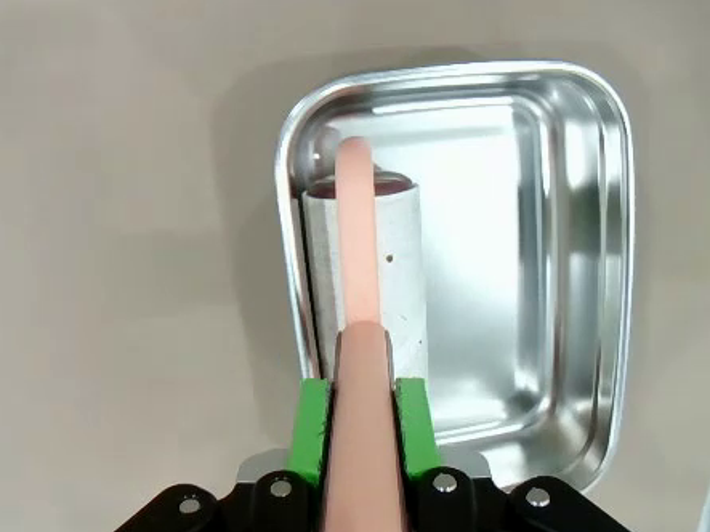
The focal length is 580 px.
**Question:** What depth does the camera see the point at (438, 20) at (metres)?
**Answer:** 0.228

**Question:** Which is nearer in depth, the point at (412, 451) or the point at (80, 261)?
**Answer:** point at (412, 451)

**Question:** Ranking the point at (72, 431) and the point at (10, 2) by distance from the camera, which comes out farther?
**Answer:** point at (72, 431)

